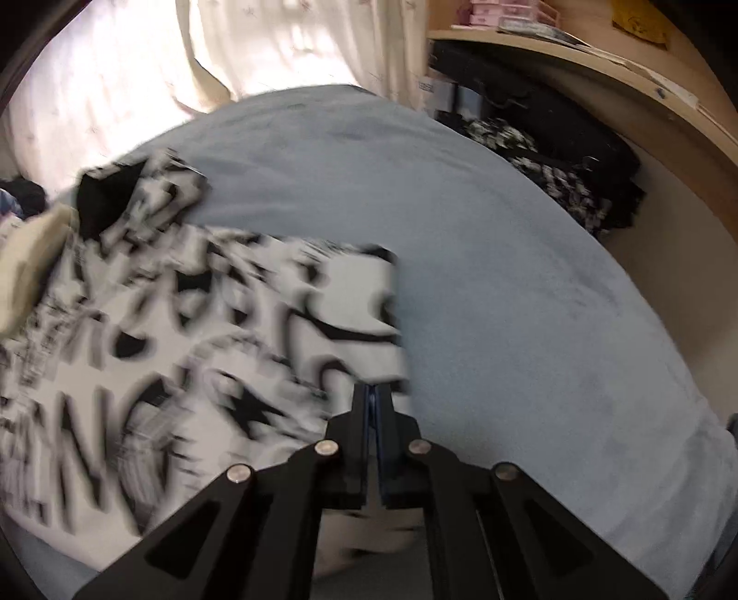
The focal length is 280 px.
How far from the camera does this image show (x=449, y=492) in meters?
0.058

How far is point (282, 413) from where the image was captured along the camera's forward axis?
0.469ft

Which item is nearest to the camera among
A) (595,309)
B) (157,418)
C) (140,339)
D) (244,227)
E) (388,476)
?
(388,476)

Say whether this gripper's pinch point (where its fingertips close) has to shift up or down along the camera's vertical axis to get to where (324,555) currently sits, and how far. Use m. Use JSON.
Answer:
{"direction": "down", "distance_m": 0.077}

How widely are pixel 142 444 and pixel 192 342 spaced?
78 mm

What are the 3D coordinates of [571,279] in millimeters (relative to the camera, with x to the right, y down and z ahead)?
(196, -37, 229)

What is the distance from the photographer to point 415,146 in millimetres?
398

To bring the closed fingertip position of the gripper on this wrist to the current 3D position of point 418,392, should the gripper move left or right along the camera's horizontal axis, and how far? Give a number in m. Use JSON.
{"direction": "right", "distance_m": 0.027}

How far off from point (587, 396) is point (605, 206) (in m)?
0.658

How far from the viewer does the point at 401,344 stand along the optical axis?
186mm

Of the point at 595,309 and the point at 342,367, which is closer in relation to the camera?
the point at 342,367

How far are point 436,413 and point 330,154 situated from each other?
1.268 ft

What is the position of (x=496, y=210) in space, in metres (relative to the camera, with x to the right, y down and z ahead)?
(0.144, -0.123, 0.291)

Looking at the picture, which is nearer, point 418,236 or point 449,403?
point 449,403

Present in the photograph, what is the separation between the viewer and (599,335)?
189 mm

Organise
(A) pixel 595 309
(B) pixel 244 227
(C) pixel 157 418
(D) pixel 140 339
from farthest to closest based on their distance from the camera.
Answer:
(B) pixel 244 227, (A) pixel 595 309, (D) pixel 140 339, (C) pixel 157 418

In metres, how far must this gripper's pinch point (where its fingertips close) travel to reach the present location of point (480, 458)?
0.077

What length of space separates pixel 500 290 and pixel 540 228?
0.131 meters

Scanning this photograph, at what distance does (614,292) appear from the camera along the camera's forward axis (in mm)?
220

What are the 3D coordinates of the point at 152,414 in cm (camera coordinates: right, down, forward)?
(-13.5, 6.0, 13.3)

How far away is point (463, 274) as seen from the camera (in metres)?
0.230

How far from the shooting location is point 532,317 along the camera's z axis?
0.663 ft

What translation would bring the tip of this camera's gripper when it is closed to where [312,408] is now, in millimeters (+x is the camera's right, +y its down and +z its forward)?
(-33, 12, 17)

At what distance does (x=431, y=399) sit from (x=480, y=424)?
3.4 cm

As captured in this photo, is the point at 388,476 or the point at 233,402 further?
the point at 233,402

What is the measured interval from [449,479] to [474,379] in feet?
0.389

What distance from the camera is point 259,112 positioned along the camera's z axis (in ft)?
1.927
